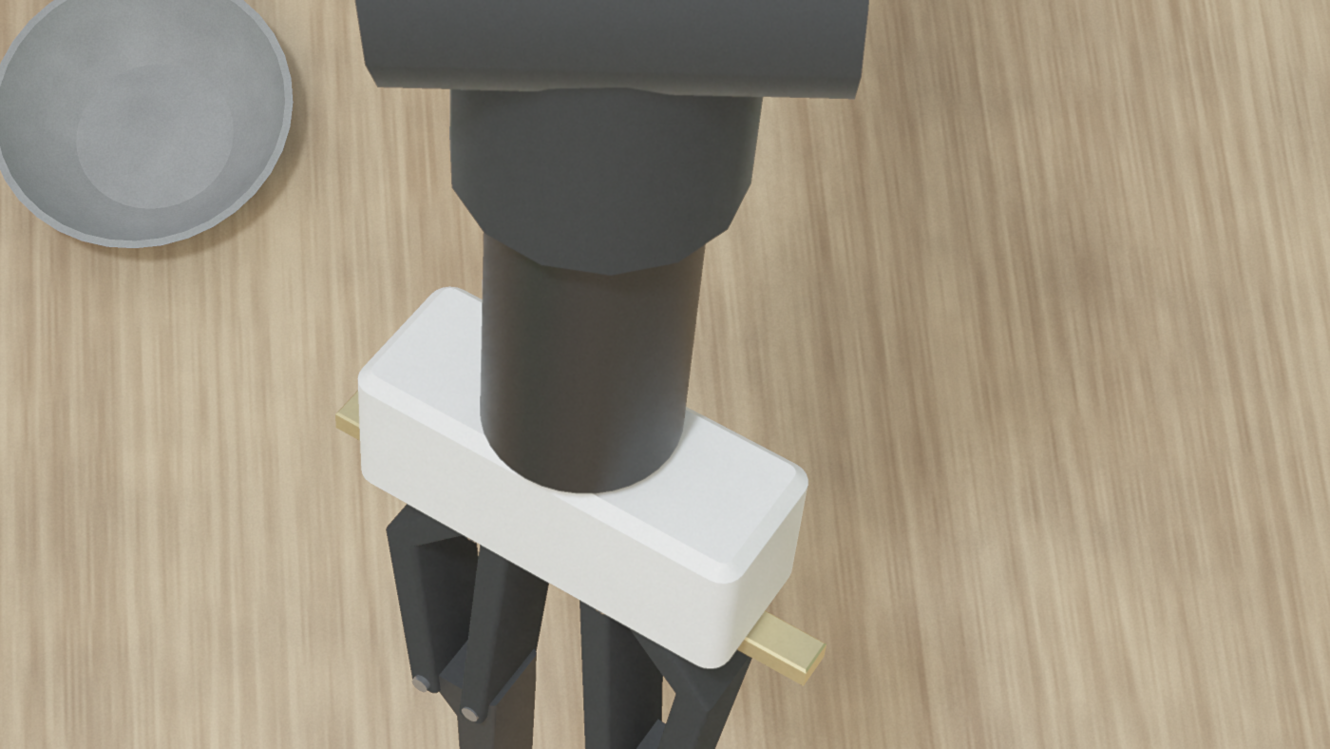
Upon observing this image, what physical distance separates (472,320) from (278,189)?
46.3cm

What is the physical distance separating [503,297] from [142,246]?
1.638ft

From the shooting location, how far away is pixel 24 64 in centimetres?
98.9

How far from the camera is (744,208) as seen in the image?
39.20 inches

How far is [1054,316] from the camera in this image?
3.219 ft

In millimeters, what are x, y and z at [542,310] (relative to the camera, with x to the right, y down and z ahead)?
(-23, -12, 481)

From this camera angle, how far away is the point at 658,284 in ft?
1.57

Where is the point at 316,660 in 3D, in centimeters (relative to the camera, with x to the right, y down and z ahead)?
(-12.9, 10.6, 94.0)

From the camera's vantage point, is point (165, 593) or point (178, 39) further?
point (178, 39)

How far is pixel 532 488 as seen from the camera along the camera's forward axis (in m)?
0.53

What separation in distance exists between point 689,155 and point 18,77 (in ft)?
2.00

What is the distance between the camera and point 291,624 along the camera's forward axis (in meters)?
0.94

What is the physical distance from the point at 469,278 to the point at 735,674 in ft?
1.43

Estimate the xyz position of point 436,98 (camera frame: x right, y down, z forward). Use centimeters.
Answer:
(-9.1, -11.0, 101.1)

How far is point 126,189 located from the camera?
0.99 metres

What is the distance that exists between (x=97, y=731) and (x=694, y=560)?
474 mm

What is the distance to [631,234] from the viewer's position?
45.2 centimetres

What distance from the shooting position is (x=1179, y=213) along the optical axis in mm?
994

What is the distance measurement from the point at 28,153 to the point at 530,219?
580 mm
